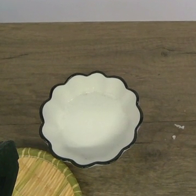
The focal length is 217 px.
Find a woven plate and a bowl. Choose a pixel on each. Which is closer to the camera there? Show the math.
Woven plate: at (48, 183), depth ≈ 27.3 cm
Bowl: at (91, 119), depth ≈ 32.7 cm
Depths: 27.3 < 32.7
Closer: woven plate
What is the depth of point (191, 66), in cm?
39.3
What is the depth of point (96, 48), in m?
0.422
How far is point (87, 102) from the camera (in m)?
0.342
